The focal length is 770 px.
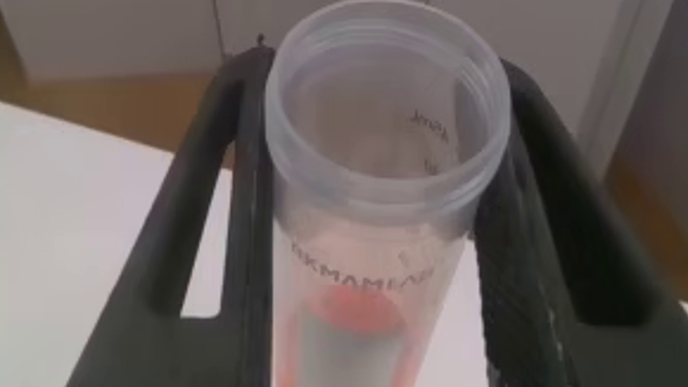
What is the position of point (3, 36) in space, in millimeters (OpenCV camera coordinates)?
(-767, -351, 1668)

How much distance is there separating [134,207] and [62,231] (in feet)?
0.144

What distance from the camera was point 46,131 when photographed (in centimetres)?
50.3

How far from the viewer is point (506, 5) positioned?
101.6 centimetres

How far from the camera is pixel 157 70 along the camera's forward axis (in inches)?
60.60

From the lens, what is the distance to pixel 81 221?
1.514 ft

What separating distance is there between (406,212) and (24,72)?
166.9 centimetres

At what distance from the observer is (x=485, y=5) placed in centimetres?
107.1

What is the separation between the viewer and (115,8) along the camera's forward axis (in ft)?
4.577

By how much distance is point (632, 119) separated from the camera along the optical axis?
128.3cm

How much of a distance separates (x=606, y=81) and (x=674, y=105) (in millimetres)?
352

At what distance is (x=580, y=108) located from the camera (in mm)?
932

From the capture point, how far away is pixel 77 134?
50.2 cm

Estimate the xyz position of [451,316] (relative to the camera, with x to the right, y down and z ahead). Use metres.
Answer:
(0.058, 0.066, 0.429)

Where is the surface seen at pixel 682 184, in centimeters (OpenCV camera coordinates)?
(53.2, -1.8, 124.5)
